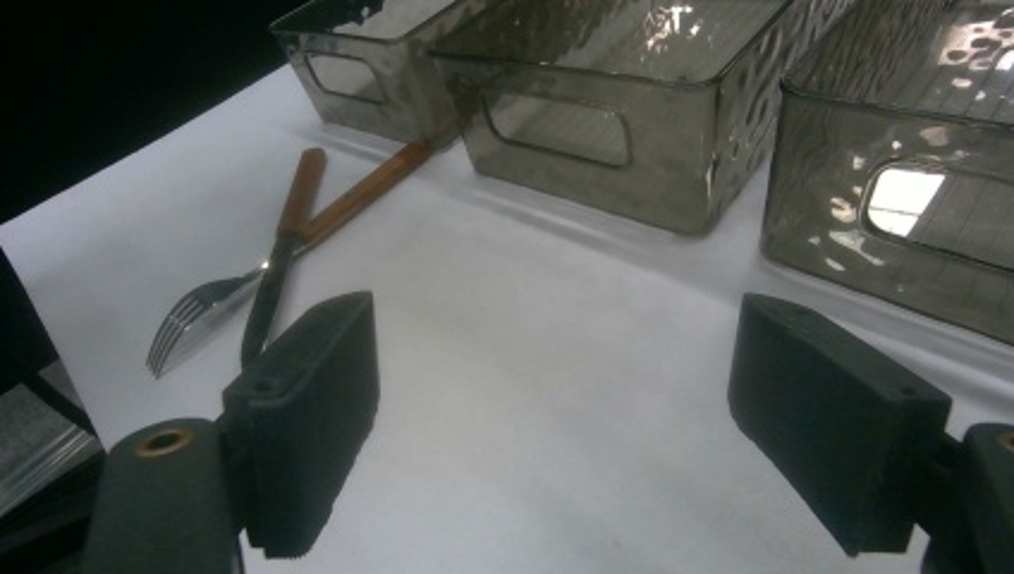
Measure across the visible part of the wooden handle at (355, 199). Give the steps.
Actual span ≈ 9.8 cm
Edges: (303, 240), (424, 146)
Span in the image = √((424 − 303)² + (240 − 146)²) = 153 px
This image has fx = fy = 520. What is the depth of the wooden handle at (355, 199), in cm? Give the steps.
Depth = focal length × actual span ÷ span in the image = 520 × 9.8 ÷ 153 = 33.3 cm
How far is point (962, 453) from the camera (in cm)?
6.2
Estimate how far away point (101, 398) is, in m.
0.263
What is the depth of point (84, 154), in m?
0.692
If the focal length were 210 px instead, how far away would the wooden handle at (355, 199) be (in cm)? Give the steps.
Depth = focal length × actual span ÷ span in the image = 210 × 9.8 ÷ 153 = 13.5 cm
